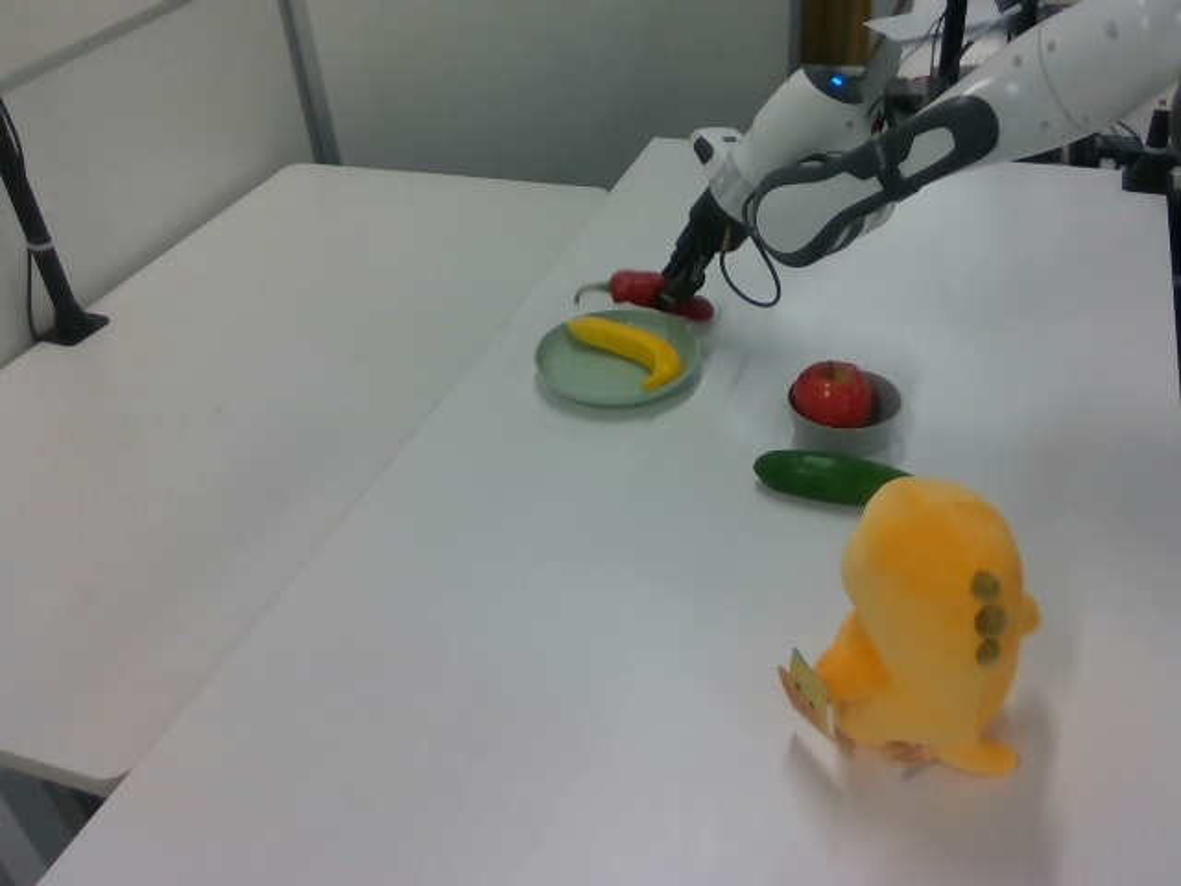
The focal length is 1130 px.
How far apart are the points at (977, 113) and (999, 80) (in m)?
0.036
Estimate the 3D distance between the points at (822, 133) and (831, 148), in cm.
2.1
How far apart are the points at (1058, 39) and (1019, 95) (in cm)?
5.3
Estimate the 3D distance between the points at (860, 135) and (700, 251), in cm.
23.4
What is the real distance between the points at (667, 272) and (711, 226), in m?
0.143
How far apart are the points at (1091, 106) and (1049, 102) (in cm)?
3.5
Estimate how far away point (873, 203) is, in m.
1.070
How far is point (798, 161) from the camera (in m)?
1.192
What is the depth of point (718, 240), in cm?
129.7
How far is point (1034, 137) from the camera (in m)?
1.007
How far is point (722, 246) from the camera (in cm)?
130.3
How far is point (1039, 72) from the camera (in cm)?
97.8
